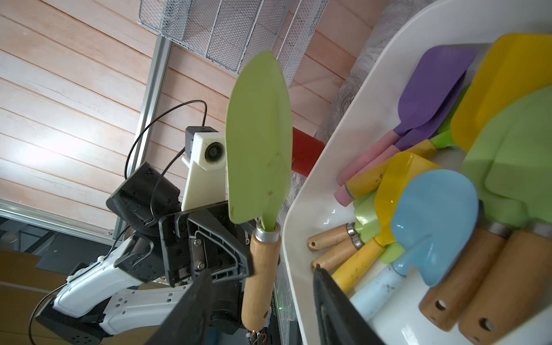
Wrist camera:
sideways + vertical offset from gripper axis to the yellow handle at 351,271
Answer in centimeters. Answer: Move 10.5 cm to the right and 12.1 cm down.
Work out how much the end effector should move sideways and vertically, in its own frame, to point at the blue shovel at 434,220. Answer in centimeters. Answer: To line the gripper up with the blue shovel at 434,220 in its own frame, it should move 14.2 cm to the right and 2.0 cm down.
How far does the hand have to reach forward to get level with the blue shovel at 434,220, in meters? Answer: Around 0.066 m to go.
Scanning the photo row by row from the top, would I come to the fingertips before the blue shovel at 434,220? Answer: No.
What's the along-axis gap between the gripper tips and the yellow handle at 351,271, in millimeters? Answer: Estimated 98 mm.
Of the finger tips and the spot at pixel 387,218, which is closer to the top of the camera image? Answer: The spot at pixel 387,218 is closer to the top edge than the finger tips.
